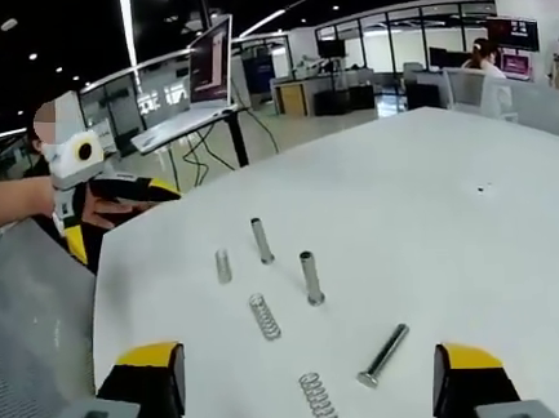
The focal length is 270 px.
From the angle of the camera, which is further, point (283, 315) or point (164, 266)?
point (164, 266)

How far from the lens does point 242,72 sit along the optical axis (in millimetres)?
5368

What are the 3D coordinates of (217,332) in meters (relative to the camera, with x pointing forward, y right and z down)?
(0.246, -0.063, 0.120)

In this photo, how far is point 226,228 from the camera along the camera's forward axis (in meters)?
0.425

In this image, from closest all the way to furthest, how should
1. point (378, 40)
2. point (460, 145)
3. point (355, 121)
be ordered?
point (460, 145)
point (355, 121)
point (378, 40)

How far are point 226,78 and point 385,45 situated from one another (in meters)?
5.643

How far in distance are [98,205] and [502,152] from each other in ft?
2.545

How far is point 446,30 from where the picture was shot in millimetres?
3738

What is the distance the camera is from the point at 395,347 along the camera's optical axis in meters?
0.184

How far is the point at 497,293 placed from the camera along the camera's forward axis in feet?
0.628

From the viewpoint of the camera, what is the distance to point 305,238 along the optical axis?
0.355 m

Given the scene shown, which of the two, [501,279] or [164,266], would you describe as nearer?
[501,279]

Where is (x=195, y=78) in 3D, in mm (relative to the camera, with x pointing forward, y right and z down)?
(799, -279, -433)

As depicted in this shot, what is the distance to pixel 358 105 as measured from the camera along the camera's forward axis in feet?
15.665

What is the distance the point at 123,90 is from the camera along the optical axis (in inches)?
184.71

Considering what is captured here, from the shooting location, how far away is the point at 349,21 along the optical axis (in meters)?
4.822

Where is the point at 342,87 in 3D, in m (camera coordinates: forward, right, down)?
(4.741, 1.155, -2.338)

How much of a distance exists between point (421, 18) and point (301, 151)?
549.2cm

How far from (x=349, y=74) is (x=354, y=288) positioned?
5378mm

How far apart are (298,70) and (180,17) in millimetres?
2678

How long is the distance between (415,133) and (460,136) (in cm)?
12.9

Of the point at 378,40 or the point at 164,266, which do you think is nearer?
the point at 164,266

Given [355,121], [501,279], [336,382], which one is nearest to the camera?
[336,382]
